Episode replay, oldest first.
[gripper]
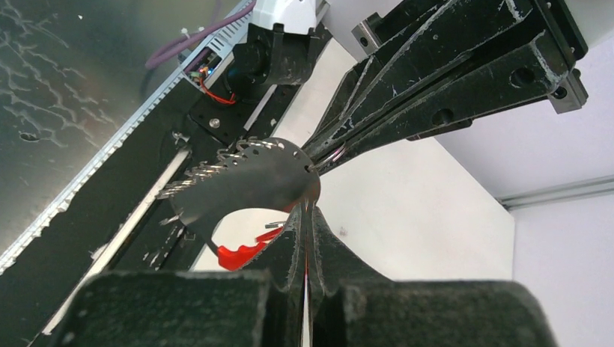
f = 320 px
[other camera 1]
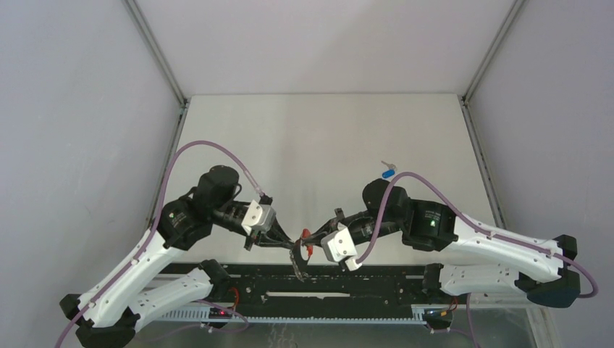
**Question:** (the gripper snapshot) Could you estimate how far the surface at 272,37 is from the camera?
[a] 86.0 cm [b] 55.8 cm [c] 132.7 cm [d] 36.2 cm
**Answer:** [d] 36.2 cm

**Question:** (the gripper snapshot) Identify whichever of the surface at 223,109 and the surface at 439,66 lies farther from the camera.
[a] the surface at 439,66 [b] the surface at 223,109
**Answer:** [b] the surface at 223,109

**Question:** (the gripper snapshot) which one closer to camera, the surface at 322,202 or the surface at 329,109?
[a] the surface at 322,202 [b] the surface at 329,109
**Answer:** [b] the surface at 329,109

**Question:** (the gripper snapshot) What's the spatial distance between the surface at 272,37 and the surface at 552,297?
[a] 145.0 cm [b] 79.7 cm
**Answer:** [b] 79.7 cm

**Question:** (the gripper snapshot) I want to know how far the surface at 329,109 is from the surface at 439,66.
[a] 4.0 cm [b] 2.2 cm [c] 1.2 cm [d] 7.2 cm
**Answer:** [d] 7.2 cm

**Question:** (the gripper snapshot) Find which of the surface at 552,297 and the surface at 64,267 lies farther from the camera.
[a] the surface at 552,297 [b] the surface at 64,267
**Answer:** [a] the surface at 552,297

